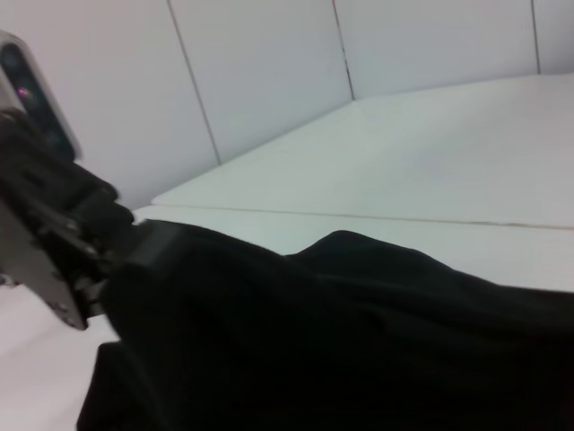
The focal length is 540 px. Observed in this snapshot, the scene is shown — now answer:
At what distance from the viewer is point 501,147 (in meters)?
0.639

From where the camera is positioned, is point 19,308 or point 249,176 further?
point 249,176

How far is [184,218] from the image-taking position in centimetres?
72.0

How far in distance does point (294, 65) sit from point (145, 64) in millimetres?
315

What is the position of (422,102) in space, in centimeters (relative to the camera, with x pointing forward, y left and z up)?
(99.6, -23.7, 20.7)

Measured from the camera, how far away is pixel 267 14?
102.6 centimetres

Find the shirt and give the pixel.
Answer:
[359, 333]

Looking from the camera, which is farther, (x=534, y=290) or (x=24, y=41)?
(x=24, y=41)

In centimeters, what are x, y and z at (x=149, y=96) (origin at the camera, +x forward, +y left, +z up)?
(89.2, 23.4, 19.5)

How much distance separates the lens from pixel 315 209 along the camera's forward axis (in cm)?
61.3

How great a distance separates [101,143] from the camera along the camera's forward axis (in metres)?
0.849

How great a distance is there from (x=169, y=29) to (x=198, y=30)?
5.4cm

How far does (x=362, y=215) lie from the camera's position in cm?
55.8

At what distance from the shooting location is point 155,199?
0.865 meters

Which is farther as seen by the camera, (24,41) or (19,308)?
(24,41)

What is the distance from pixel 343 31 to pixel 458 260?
844 millimetres

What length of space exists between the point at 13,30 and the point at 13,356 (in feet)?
1.638

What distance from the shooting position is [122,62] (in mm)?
858
